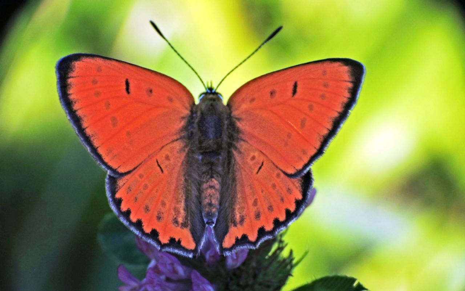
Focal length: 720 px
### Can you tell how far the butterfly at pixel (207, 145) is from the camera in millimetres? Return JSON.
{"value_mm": 84}

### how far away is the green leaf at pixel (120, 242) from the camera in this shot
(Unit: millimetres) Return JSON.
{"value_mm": 97}

